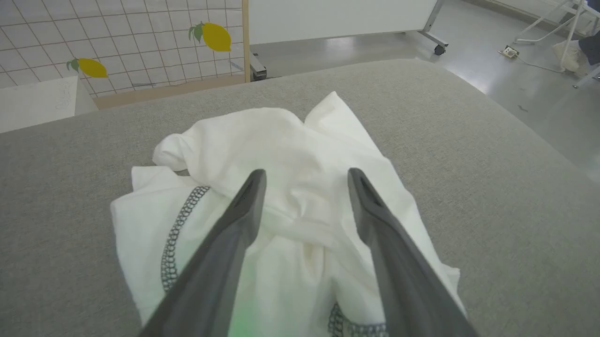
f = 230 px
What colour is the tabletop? Grey
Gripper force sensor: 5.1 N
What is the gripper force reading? 5.1 N
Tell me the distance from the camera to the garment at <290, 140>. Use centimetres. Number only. 14.9
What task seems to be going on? A gripper seems to be handling a piece of white fabric on a table.
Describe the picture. Two dark gripper fingers hover over a crumpled white cloth with dark stitching on a grey surface, with a white grid panel decorated with yellow lemons behind it.
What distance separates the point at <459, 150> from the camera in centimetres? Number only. 27.3
